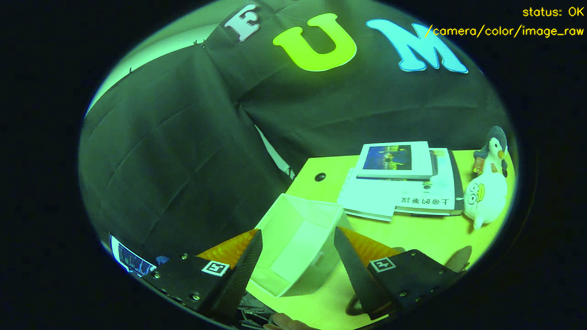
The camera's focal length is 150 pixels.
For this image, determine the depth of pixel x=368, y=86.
It's 39.7 cm away.
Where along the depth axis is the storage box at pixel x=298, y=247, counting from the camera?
It's roughly 38.7 cm from the lens.
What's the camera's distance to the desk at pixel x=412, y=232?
The camera is 25.7 cm from the desk at pixel x=412, y=232.
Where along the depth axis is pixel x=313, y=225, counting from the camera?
Estimated at 43.7 cm.
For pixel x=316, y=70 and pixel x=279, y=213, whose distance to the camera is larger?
Pixel x=316, y=70, it's more distant.
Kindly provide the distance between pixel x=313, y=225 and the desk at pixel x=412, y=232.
Somewhere around 30.9 cm.
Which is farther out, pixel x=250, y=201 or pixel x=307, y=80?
Pixel x=250, y=201, it's more distant.
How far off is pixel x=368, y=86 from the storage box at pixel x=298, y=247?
About 65.4 cm.
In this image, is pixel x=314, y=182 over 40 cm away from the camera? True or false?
True.
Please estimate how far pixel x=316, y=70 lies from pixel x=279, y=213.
About 58.0 cm.
